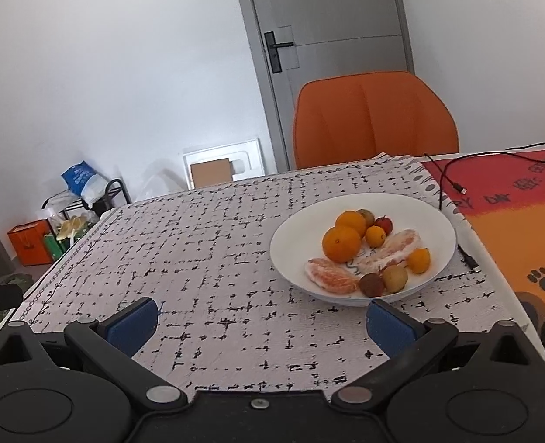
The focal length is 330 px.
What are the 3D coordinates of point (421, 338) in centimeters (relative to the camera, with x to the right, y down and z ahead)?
(4.1, 3.2, 7.8)

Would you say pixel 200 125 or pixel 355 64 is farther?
pixel 200 125

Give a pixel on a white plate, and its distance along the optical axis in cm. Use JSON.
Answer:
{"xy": [294, 240], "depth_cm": 38.8}

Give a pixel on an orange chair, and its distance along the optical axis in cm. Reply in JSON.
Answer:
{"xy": [374, 120], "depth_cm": 86.7}

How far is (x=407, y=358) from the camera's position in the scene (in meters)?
0.069

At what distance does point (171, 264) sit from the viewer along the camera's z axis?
0.433 m

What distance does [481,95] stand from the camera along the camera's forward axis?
98.5cm

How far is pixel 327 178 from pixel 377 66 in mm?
1366

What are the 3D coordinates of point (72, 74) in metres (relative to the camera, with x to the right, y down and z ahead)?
(-1.266, -0.940, 1.639)

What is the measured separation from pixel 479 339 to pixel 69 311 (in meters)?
0.460

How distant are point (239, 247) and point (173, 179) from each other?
1.653 meters

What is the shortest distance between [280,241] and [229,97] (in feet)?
5.107

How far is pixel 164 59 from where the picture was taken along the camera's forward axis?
64.10 inches

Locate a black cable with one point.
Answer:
(446,178)

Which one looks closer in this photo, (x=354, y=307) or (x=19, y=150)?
(x=354, y=307)

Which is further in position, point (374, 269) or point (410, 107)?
point (410, 107)

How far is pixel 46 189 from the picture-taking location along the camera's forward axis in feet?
6.573

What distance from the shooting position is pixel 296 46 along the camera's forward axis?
1579mm

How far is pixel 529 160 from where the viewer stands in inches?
20.03

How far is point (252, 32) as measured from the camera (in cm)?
155.0

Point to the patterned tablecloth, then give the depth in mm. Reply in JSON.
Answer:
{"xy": [206, 265], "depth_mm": 419}
